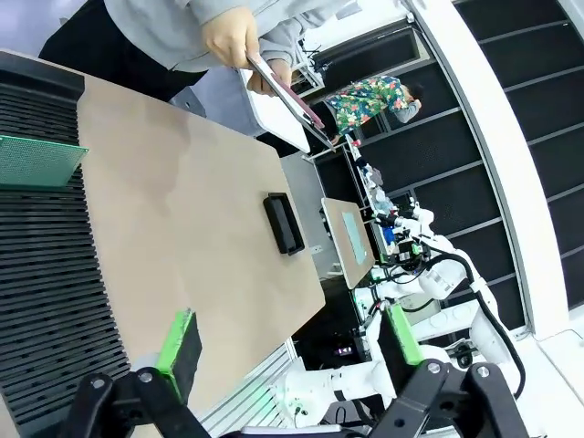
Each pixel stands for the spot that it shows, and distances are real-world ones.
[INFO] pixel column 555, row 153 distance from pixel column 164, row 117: 16.7 feet
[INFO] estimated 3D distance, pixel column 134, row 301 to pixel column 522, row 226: 15.2 feet
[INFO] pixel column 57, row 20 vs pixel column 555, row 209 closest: Pixel column 57, row 20
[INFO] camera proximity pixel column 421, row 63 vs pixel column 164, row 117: Pixel column 164, row 117
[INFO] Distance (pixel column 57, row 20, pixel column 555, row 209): 18.4 feet
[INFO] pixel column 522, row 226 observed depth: 12.0 feet
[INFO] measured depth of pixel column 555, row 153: 11.8 feet
